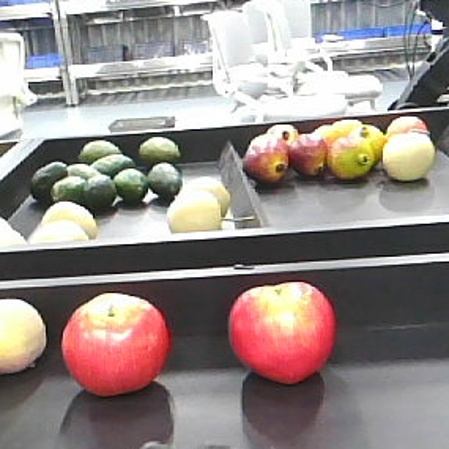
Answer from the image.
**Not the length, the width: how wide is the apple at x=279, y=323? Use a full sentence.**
Width-wise, the apple at x=279, y=323 comes in at 3.8 in.

